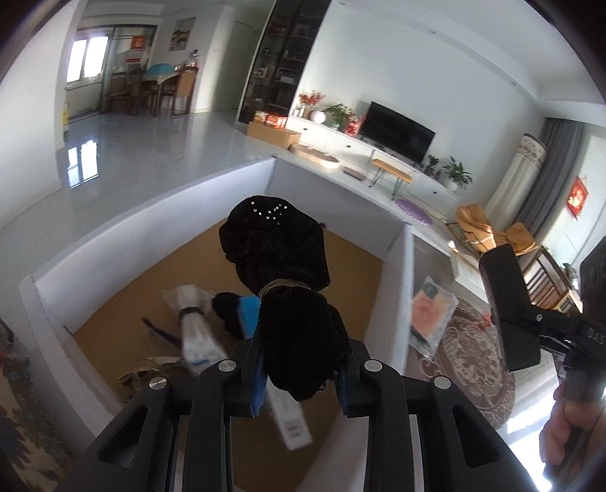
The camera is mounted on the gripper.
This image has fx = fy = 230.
[request] Say the depth of the spot at pixel [161, 249]. Round it.
[reply] Looks like 0.30 m.
[request] What depth does the camera see the black velvet hair scrunchie @ [280, 250] at? Round it.
[reply] About 0.12 m.
[request] How far is the black velvet hair scrunchie @ [280, 250] located from the open white box @ [152, 216]? Round it.
[reply] I get 0.24 m.
[request] what is distance of the open white box @ [152, 216] to the camera
Round it.
[reply] The camera is 0.26 m from the open white box @ [152, 216].
[request] distance from the spot at pixel [161, 249] to the spot at pixel [471, 326]? Round it.
[reply] 0.64 m
[request] What depth would a depth sensor at the camera report for the spot at pixel [431, 351]? Round it.
[reply] Depth: 0.34 m.
[request] 4 m: is the spot at pixel [289, 122] farther than that from the camera?
[reply] No.
